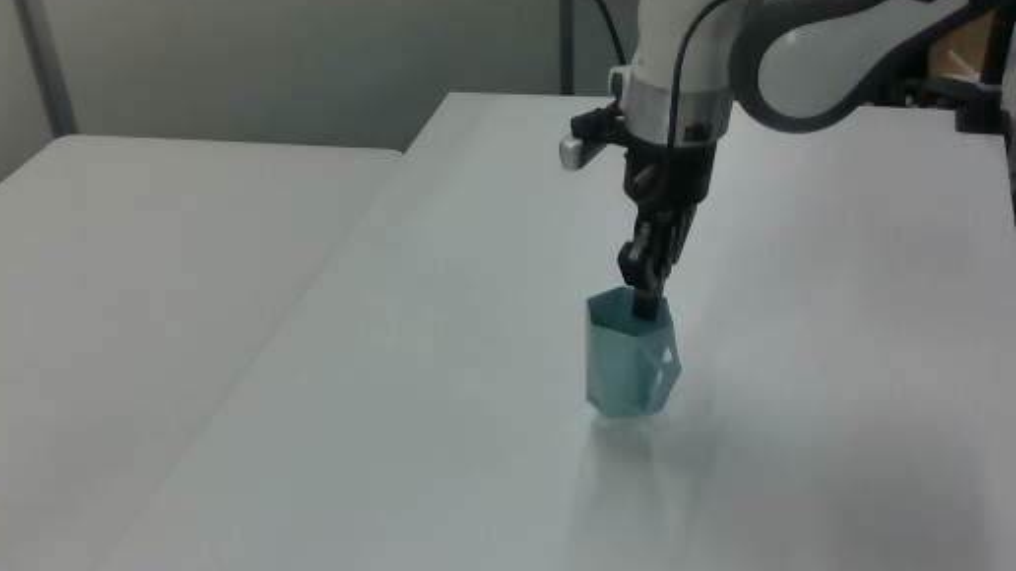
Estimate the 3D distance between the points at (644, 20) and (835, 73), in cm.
17.6
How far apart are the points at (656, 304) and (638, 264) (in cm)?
8.2
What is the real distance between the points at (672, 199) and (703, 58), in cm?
12.6
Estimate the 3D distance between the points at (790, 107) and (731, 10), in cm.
11.6
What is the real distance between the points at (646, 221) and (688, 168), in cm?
6.0
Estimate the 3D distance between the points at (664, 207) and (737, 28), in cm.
16.3
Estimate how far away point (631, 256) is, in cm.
105.2
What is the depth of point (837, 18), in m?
0.836
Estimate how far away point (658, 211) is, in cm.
104.4
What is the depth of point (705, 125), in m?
0.988
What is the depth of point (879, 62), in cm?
84.6
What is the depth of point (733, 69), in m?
0.888
